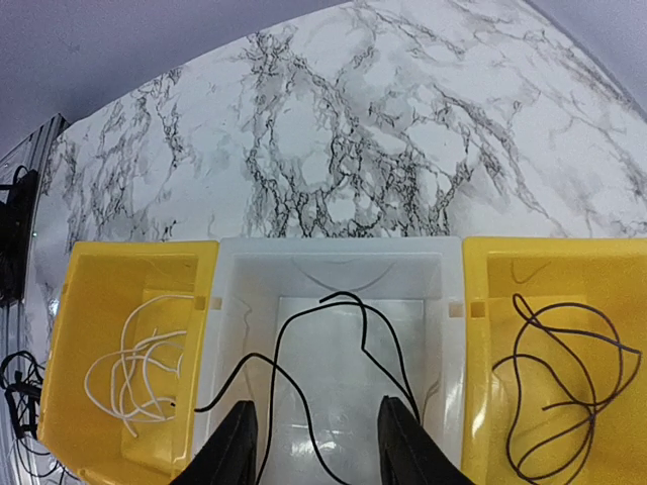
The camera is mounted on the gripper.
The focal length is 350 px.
### In image space from the wrist cam, does the gripper go up or down toward the translucent white bin located at x=334, y=246?
up

### tool tip to the yellow plastic bin located at x=102, y=263, distance please
18.3 centimetres

### how far do I still have to push forward to be even with the translucent white bin located at x=334, y=246
8.4 centimetres

